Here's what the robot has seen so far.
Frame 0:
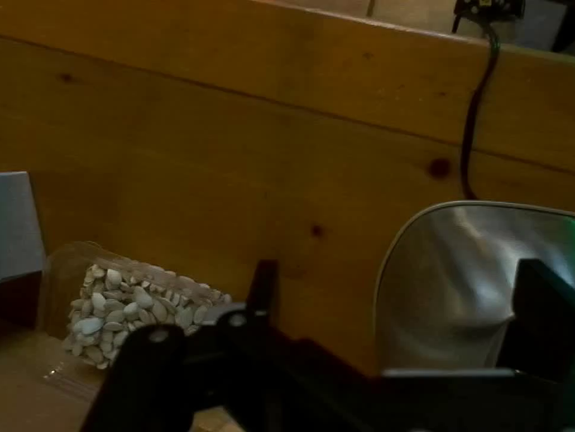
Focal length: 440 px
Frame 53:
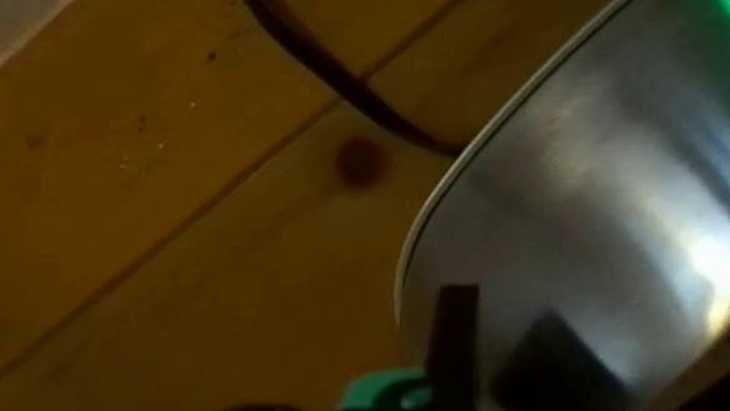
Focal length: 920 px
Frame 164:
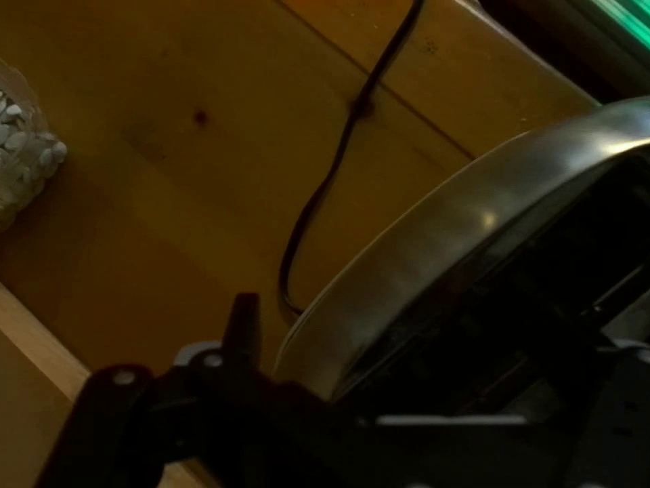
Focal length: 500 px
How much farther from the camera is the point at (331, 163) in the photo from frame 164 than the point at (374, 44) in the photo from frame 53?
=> 5.4 cm
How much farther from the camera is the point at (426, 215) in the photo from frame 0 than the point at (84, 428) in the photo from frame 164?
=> 24.0 cm
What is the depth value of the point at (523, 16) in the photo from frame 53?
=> 29.9 cm
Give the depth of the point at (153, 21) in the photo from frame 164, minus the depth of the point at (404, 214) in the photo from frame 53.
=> 5.6 cm
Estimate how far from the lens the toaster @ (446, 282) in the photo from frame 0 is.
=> 31.4 cm
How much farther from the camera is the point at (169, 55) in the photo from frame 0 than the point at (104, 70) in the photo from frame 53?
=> 9.1 cm
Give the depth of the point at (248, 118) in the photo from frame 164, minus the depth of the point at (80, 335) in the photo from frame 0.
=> -6.3 cm
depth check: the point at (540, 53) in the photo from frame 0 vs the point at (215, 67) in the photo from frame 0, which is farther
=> the point at (215, 67) in the photo from frame 0
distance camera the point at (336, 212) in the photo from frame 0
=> 39.5 cm
